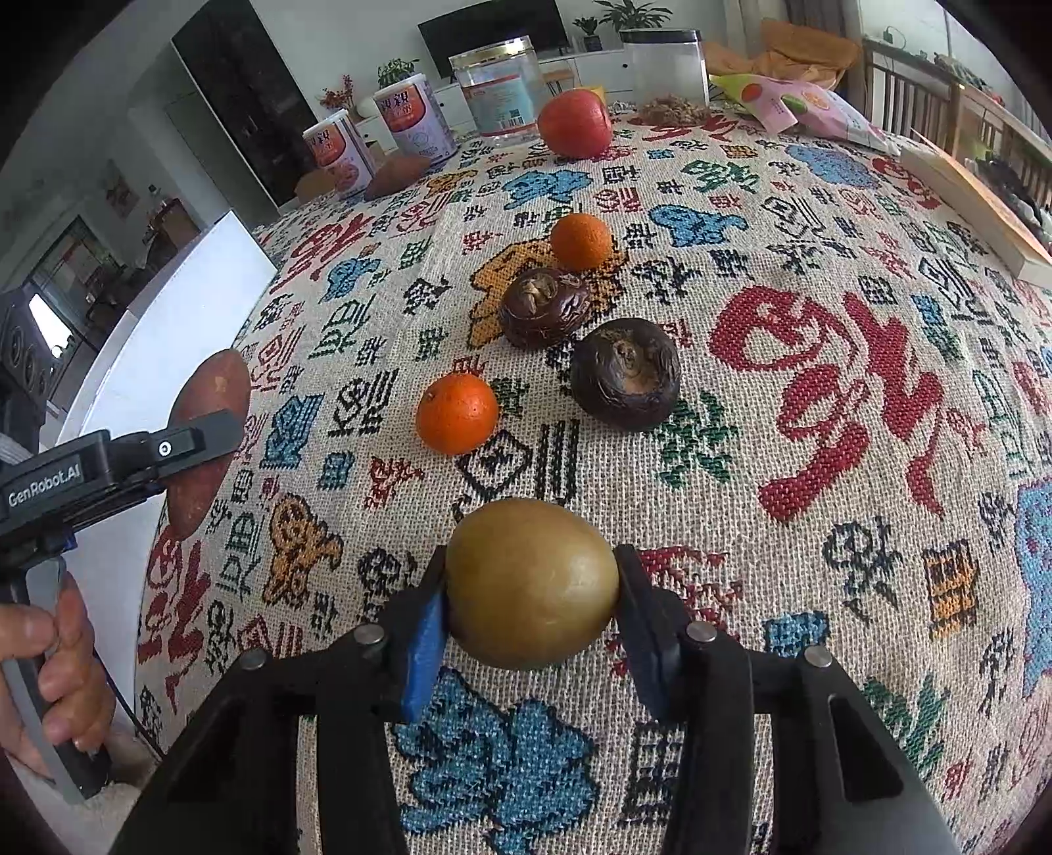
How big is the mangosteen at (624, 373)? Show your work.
True span ~ 3.8 cm
Edges: (570, 369), (680, 378)
Span in pixels = sqrt((680 - 570)**2 + (378 - 369)**2) = 110 px
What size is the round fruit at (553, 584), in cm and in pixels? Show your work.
True span ~ 4.3 cm
Edges: (446, 584), (618, 584)
Span in pixels = 618 - 446 = 172 px
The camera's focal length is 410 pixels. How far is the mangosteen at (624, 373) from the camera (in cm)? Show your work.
Depth = focal length * true span / span in pixels = 410 * 3.8 / 110 = 14.2 cm
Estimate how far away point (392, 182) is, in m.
0.347
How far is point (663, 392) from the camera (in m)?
0.132
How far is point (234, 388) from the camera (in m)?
0.140
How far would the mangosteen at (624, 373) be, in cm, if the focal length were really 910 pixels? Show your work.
Depth = focal length * true span / span in pixels = 910 * 3.8 / 110 = 31.4 cm
